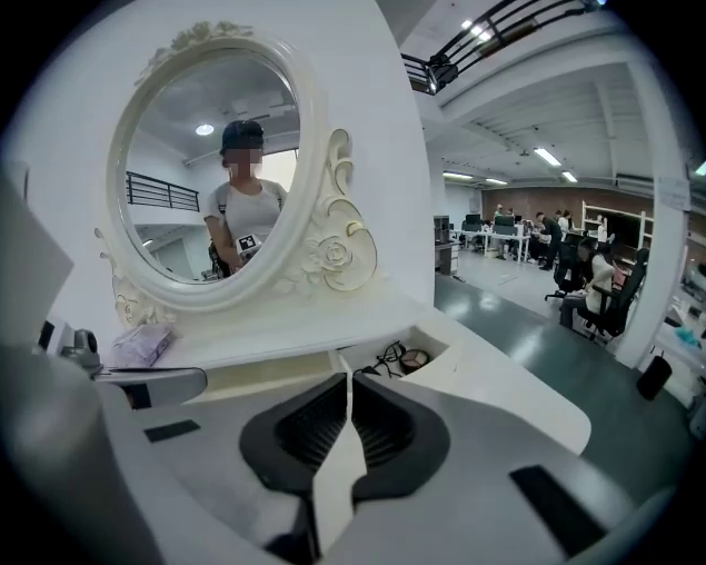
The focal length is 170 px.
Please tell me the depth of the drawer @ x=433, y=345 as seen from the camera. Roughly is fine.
About 23 centimeters
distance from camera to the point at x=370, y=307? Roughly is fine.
About 31 centimeters
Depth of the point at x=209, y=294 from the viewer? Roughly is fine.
About 25 centimeters
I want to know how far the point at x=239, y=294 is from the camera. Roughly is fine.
About 27 centimeters
